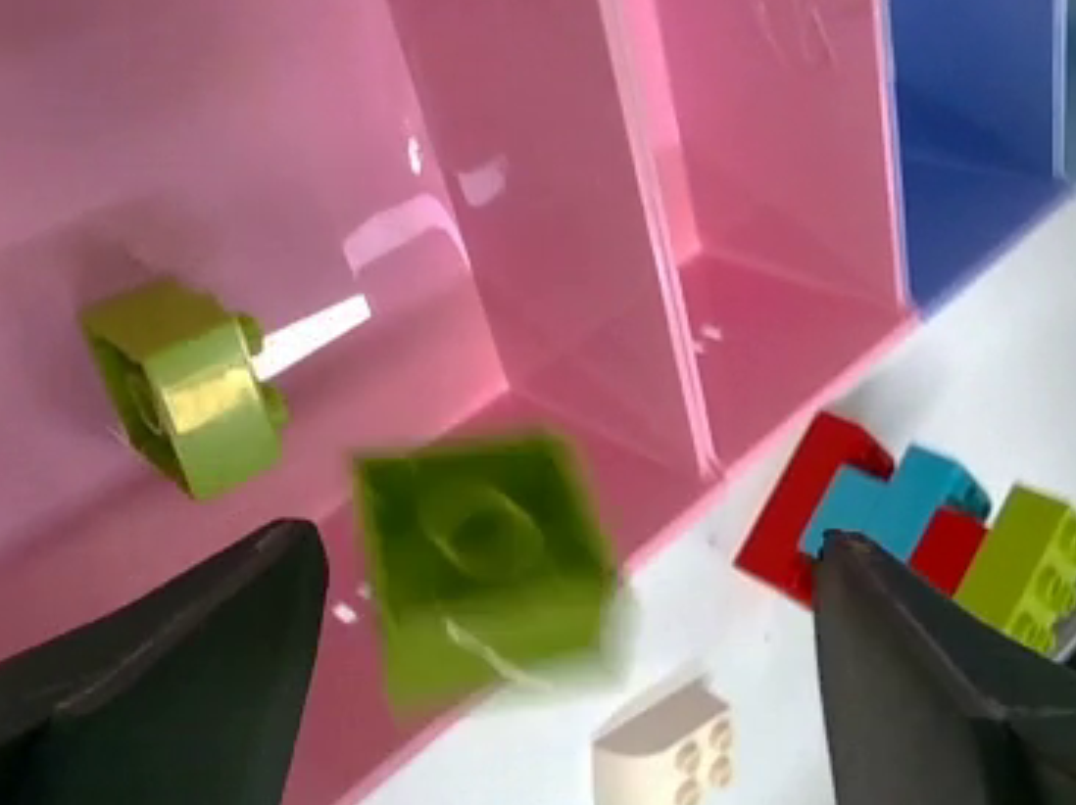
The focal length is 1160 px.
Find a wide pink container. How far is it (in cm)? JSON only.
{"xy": [445, 36], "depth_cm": 23.5}
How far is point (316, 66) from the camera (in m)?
0.238
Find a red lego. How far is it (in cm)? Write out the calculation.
Location: (771, 556)
Edge pixels: (771, 586), (860, 431)
Apparent size = sqrt((860 - 771)^2 + (586 - 431)^2) = 179 px
Real size: about 6.1 cm
Distance from the camera = focal length * real size / apparent size = 1160 * 6.1 / 179 = 39.5 cm
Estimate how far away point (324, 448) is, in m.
0.268
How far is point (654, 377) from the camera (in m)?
0.249
